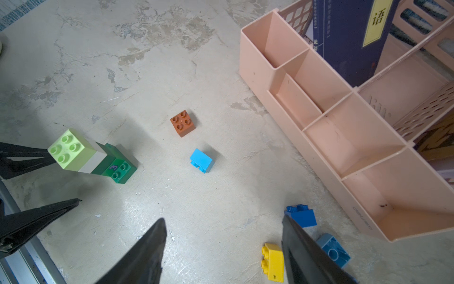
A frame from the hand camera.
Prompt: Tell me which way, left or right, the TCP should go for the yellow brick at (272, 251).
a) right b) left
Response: a

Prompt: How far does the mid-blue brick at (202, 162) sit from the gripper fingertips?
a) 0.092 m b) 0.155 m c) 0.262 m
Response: b

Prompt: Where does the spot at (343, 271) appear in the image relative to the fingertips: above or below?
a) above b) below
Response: b

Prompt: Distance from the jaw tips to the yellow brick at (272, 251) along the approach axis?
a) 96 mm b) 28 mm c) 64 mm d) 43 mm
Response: c

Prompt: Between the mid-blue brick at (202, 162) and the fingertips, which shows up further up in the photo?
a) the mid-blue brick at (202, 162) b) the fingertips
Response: a

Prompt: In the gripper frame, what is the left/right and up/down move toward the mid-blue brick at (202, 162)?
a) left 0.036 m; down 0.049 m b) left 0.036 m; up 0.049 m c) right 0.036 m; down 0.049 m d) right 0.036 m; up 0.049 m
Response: a

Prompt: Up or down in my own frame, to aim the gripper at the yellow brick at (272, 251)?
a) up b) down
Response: b

